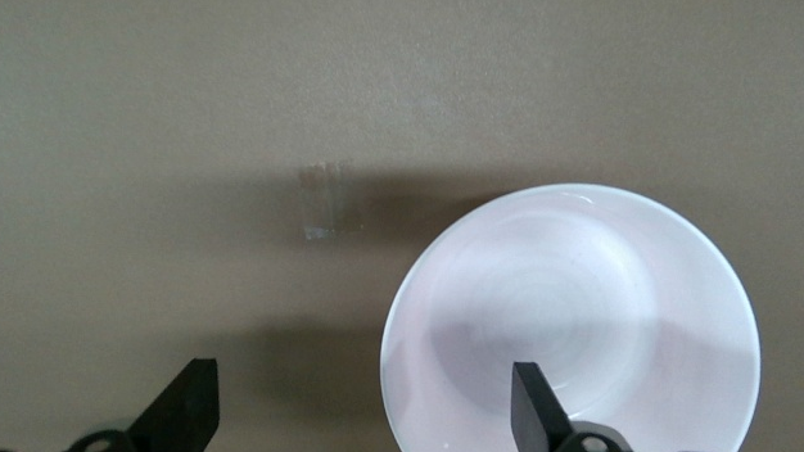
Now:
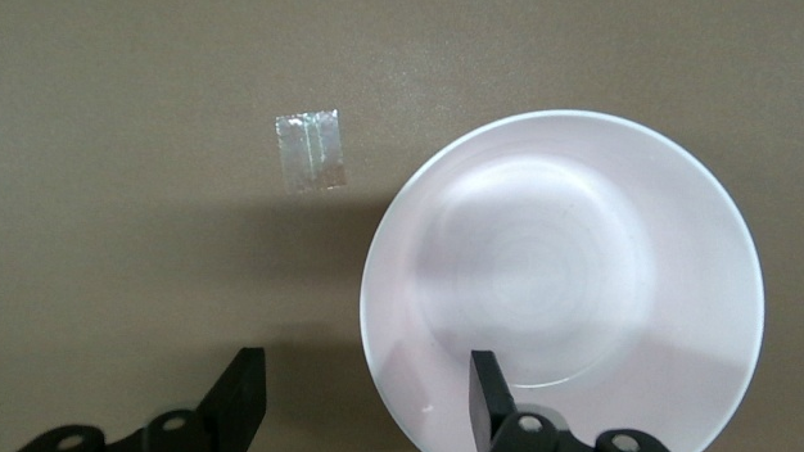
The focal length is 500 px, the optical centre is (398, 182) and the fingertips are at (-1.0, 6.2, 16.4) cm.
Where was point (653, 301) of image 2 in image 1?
[656, 336]
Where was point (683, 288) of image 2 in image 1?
[685, 330]
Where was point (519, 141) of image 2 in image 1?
[532, 203]
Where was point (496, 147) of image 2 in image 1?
[510, 208]
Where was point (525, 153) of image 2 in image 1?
[538, 210]
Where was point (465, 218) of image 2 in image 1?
[476, 266]
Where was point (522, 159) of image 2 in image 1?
[533, 215]
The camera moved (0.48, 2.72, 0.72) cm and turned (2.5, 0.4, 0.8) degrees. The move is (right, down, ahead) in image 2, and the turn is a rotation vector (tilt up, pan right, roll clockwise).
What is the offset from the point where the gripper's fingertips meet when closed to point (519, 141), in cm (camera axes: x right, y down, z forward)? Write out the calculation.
Same point in image 1: (532, 203)
Lens distortion: small
With the camera's turn undone = (532, 203) rotated by (-2.5, -0.4, -0.8) degrees = (529, 223)
Shift in y = 223 - 141 = 82 px
Pixels from centre = 223 - 182 = 41 px
Depth = (focal length * move down - pixels from centre * move ahead) / shift = (500 * 2.72 - 41 * 0.72) / 82 = (1360 - 29.52) / 82 = 1330.48 / 82 = 16.2 cm
Right of the camera = (x - centre x) * depth / focal length = (519 - 398) * 16.2 / 500 = 3.9 cm
Down from the camera = (y - centre y) * depth / focal length = (141 - 182) * 16.2 / 500 = -1.3 cm
From the fingertips = (right, down, depth) - fingertips = (3.9, -1.3, 16.2) - (-1.0, 6.2, 16.4) = (4.9, -7.5, -0.2) cm
Would closing now pinch that exact spot? no
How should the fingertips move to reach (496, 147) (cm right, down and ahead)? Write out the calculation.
Same point in image 1: (510, 208)
Lens distortion: small
With the camera's turn undone = (510, 208) rotated by (-2.5, -0.4, -0.8) degrees = (507, 228)
Shift in y = 228 - 147 = 81 px
Pixels from centre = 228 - 182 = 46 px
Depth = (focal length * move down - pixels from centre * move ahead) / shift = (500 * 2.72 - 46 * 0.72) / 81 = (1360 - 33.12) / 81 = 1326.88 / 81 = 16.4 cm
Right of the camera = (x - centre x) * depth / focal length = (496 - 398) * 16.4 / 500 = 3.2 cm
Down from the camera = (y - centre y) * depth / focal length = (147 - 182) * 16.4 / 500 = -1.1 cm
From the fingertips = (right, down, depth) - fingertips = (3.2, -1.1, 16.4) - (-1.0, 6.2, 16.4) = (4.2, -7.3, 0.0) cm
Would closing now pinch that exact spot? no
